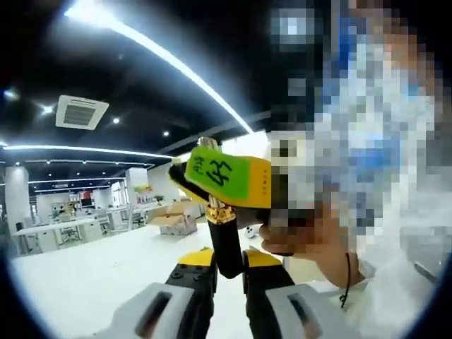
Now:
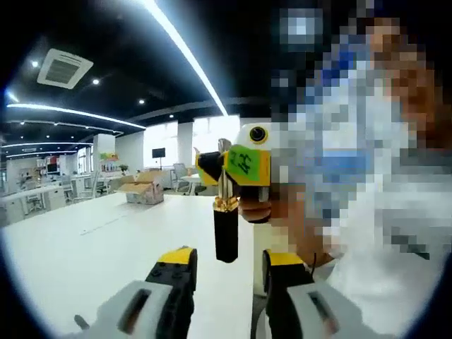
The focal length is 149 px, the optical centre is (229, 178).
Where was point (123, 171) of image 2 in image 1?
[158, 201]
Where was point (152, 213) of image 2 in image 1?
[186, 243]
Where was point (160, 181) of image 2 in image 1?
[191, 212]
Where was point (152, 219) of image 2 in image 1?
[184, 250]
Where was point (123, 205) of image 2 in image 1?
[158, 236]
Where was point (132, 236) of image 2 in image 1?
[163, 267]
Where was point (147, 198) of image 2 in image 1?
[180, 229]
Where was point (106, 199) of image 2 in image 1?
[141, 231]
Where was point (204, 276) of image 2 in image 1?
[226, 305]
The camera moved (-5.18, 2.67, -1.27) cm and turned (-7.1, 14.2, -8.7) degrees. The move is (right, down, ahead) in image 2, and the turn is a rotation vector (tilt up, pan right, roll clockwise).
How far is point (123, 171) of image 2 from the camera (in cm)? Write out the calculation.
In image 1: (158, 201)
Lens distortion: too large to triangulate
Estimated depth: about 392.8 cm
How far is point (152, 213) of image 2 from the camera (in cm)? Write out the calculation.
In image 1: (186, 243)
Lens distortion: too large to triangulate
Estimated depth: about 64.0 cm
